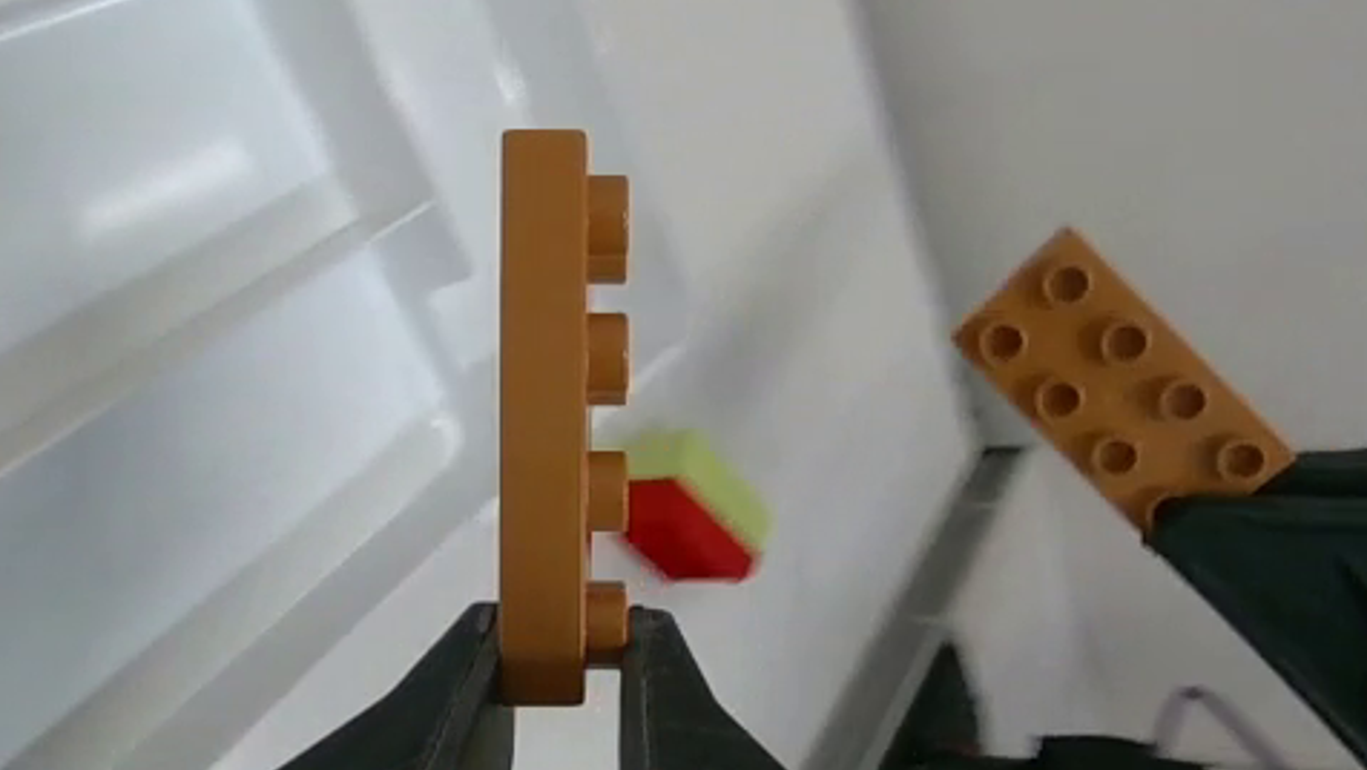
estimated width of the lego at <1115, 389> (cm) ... 3.0
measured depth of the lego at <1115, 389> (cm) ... 22.4
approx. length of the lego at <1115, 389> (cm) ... 6.1
